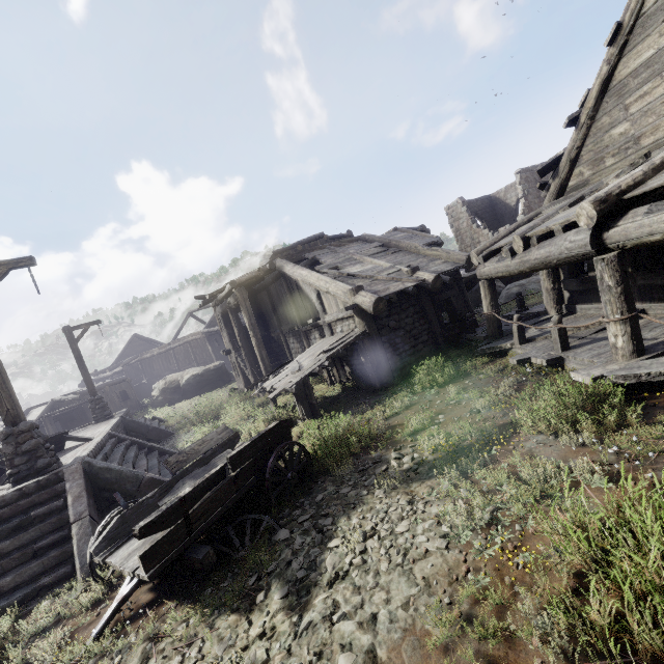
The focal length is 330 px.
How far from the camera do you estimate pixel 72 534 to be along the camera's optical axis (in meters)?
5.81

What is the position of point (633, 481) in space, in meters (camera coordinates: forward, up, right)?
(3.48, -1.57, 3.16)

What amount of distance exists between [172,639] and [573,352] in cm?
785

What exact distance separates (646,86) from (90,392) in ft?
69.6

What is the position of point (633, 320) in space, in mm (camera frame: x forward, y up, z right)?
(5293, 190, 4805)

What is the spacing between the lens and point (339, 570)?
3.74 meters

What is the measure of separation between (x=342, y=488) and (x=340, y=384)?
6.05 m

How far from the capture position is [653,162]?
5211mm

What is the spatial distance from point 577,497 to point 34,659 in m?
6.65

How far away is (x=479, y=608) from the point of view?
107 inches

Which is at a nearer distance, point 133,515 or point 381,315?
point 133,515

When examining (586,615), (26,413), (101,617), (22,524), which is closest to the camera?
(586,615)

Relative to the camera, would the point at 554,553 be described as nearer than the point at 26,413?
Yes

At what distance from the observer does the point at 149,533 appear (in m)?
3.89

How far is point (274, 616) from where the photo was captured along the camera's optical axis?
344 cm

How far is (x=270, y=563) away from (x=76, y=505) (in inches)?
174

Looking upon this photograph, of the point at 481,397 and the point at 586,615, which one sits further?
the point at 481,397

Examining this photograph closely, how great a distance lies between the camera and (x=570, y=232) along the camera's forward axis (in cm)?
604

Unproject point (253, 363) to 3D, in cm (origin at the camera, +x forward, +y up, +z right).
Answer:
(1587, -151, -374)

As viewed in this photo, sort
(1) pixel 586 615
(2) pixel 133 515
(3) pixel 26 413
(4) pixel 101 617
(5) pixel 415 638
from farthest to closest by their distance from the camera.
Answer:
1. (3) pixel 26 413
2. (2) pixel 133 515
3. (4) pixel 101 617
4. (5) pixel 415 638
5. (1) pixel 586 615

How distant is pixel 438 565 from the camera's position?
3.34m

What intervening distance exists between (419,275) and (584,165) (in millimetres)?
4995

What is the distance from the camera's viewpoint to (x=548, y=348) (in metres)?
7.46
